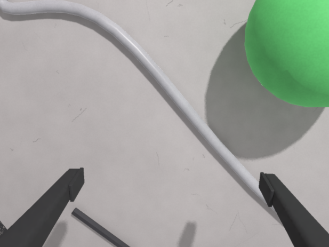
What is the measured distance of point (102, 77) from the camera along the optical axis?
0.19 meters

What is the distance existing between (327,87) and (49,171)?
0.18 metres

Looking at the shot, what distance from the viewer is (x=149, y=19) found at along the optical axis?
17.6 centimetres

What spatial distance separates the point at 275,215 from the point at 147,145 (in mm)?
99

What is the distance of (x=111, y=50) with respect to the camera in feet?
0.60

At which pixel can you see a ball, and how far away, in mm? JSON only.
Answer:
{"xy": [323, 45], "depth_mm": 109}

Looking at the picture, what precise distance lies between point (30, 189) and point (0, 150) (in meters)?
0.03

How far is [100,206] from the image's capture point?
0.22m

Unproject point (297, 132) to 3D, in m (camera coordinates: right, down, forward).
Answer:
(0.083, 0.006, 0.186)

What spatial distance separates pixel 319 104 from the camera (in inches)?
5.12

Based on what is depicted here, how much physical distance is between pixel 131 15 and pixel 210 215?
0.14m

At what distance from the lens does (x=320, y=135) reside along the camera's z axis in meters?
0.18

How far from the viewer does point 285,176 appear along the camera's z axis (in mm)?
195

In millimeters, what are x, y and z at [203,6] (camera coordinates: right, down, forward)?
(22, -66, 171)

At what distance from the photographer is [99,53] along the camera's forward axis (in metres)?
0.18
